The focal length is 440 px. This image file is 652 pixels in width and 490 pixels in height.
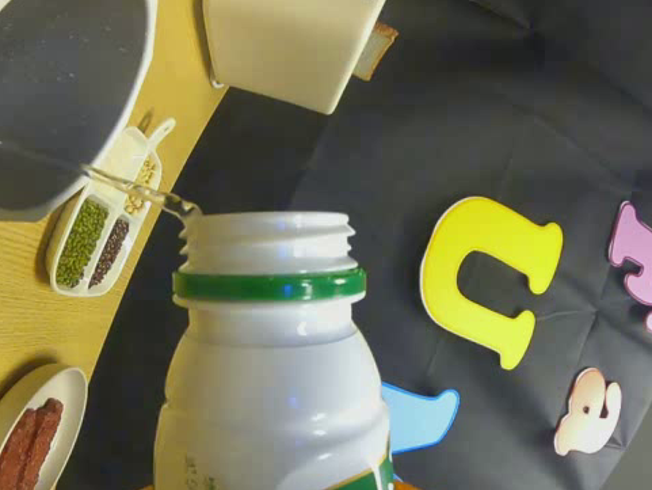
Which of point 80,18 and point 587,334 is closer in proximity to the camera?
point 80,18

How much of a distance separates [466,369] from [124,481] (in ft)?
2.226

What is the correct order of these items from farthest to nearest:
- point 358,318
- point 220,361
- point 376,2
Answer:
point 358,318 → point 376,2 → point 220,361

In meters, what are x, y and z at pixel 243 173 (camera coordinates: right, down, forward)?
(-0.135, -0.140, 0.725)

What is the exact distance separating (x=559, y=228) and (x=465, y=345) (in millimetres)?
355

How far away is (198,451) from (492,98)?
948 millimetres

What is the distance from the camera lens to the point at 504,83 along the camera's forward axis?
85.7cm

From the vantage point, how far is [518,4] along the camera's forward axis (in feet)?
2.607

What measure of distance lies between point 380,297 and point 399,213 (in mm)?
172

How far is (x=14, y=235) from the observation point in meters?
0.244

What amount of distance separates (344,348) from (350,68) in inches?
16.46

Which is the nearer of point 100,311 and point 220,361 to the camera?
point 220,361

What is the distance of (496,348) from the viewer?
0.794 meters

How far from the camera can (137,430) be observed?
639 millimetres

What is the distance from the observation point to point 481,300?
0.796m

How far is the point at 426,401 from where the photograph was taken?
29.72 inches

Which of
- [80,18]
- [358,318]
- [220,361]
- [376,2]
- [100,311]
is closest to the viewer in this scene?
[220,361]

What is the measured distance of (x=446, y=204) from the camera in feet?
2.613

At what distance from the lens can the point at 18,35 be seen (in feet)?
0.340

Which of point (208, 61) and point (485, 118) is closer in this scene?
point (208, 61)

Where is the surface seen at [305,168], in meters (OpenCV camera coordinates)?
(-0.033, -0.149, 0.747)

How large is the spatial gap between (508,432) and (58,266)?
2.860 feet

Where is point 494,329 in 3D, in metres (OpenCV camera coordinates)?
(0.325, 0.174, 0.796)
